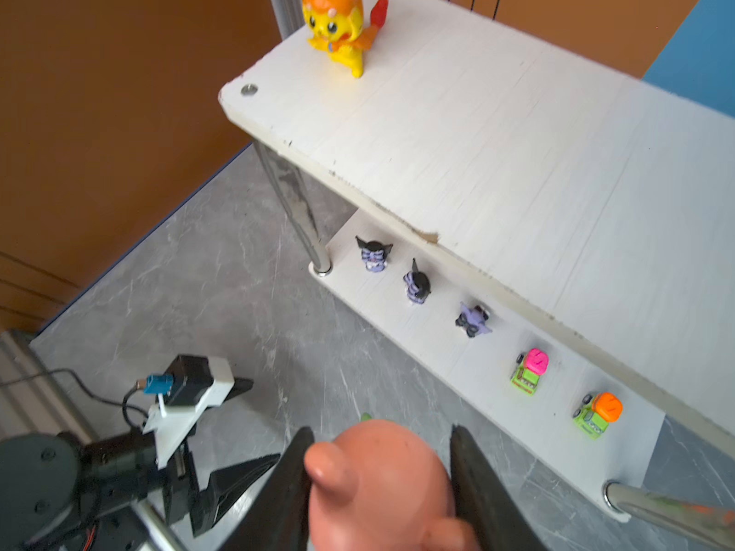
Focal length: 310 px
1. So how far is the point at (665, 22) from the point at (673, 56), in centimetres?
around 3.7 cm
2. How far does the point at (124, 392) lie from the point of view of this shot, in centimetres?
around 50.3 cm
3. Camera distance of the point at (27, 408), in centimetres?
around 50.4 cm
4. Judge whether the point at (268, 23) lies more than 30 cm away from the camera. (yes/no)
yes
